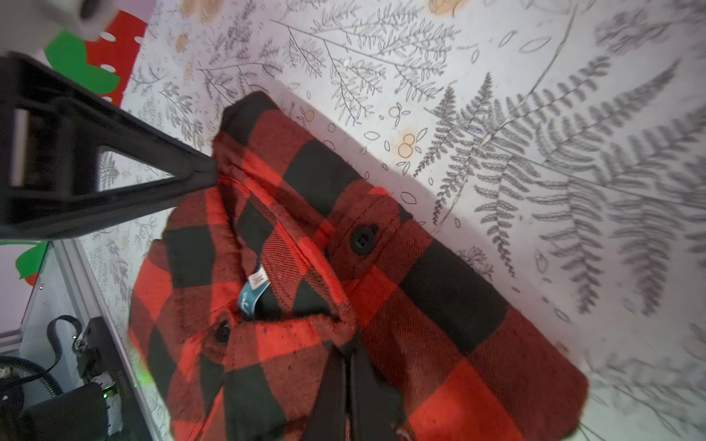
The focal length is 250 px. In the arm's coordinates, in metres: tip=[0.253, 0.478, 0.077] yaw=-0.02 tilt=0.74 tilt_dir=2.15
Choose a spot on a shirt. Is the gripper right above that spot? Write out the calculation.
Shirt: at (366, 280)
Spot straight below the gripper: (369, 336)
Gap right in the picture: about -0.001 m
Gap up in the picture: about 0.023 m
Picture right, in the arm's axes = (cos(yaw), sin(yaw)) = (cos(-0.02), sin(-0.02)) = (1.000, -0.020)
Picture up, in the arm's axes = (-sin(yaw), cos(yaw)) = (0.020, 1.000)
Move = gap right * picture right + gap up * picture up = -0.001 * (1.000, -0.020) + 0.023 * (0.020, 1.000) = (-0.001, 0.023) m
New position = tip + move = (0.253, 0.478) + (-0.001, 0.023) = (0.252, 0.501) m
Distance to move = sqrt((-0.001)^2 + 0.023^2) = 0.023 m
Lined up (within 0.02 m)? 0.023 >= 0.02, so no
